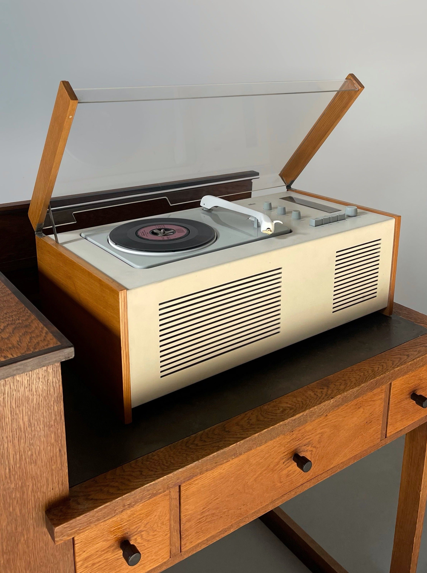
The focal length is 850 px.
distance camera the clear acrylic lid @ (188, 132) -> About 144.2 centimeters.
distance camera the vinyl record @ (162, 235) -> About 137.7 centimeters.
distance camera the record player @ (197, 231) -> About 138.9 centimeters.
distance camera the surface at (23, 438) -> About 105.7 centimeters.
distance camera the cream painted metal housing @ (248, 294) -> About 130.9 centimeters.
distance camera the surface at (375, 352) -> About 141.6 centimeters.
